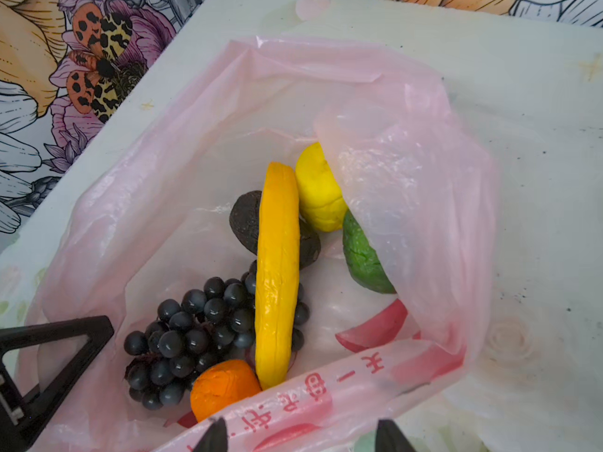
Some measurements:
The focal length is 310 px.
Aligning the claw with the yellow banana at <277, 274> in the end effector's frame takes 1.5cm left and 2.3cm down.
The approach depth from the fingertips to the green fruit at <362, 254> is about 14.5cm.
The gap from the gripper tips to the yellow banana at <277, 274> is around 13.9cm.
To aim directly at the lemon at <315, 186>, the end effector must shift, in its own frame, up.
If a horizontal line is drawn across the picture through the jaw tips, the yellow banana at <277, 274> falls above it.
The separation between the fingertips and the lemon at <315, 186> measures 19.1cm.
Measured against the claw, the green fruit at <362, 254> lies right.
